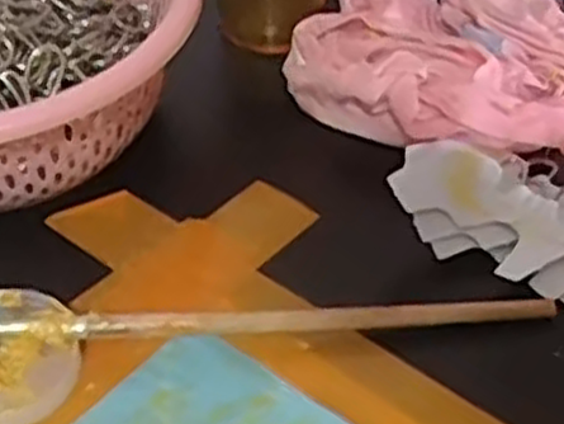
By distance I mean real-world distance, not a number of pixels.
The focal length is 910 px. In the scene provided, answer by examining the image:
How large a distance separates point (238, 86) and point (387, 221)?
0.512 feet

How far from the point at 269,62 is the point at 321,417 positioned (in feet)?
0.820

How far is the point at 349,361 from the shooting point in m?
0.392

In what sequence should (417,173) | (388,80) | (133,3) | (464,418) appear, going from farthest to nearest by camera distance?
(133,3) → (388,80) → (417,173) → (464,418)

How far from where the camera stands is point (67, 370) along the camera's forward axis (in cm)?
38.6

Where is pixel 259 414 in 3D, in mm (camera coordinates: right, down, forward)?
(-9, 83, 372)

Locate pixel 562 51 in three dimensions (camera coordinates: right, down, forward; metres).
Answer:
(0.154, -0.088, 0.504)

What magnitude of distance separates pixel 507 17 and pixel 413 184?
164 millimetres

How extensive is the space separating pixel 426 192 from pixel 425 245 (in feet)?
0.083

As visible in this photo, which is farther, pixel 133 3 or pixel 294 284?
pixel 133 3

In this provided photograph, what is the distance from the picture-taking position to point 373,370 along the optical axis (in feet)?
1.277

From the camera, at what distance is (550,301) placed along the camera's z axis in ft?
1.323

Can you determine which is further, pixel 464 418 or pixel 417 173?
pixel 417 173

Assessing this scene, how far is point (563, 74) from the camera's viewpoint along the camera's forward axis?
0.493 m

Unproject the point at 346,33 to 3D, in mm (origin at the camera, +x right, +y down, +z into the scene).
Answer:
(36, -99, 506)

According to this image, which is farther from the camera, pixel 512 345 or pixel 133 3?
pixel 133 3

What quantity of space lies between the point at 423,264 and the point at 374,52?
0.135 m

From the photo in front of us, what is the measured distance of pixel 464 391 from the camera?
381 millimetres

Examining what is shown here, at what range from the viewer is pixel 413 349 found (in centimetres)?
39.4

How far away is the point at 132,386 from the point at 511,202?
0.642 feet

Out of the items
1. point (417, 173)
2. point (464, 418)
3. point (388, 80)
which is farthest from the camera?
point (388, 80)

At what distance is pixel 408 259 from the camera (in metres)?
0.428

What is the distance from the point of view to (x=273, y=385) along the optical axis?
14.98 inches
